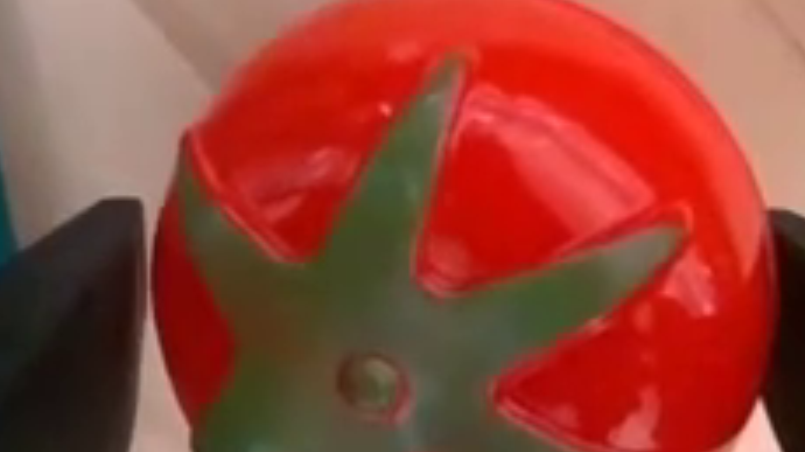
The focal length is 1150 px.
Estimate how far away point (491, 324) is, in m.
0.083
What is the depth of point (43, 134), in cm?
13.8
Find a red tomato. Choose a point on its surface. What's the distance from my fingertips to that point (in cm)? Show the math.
Where the fingertips would meet: at (433, 260), depth ~ 10.9 cm
Red tomato: at (467, 278), depth ~ 8.3 cm
Forward = object depth - fingertip depth = 8.3 - 10.9 = -2.6 cm
Right of the fingertips ~ 0.0 cm
Down from the fingertips ~ -0.3 cm
Total distance = sqrt(forward**2 + right**2 + down**2) = sqrt((-2.6)**2 + 0.0**2 + (-0.3)**2) = 2.6 cm
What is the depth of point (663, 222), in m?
0.083
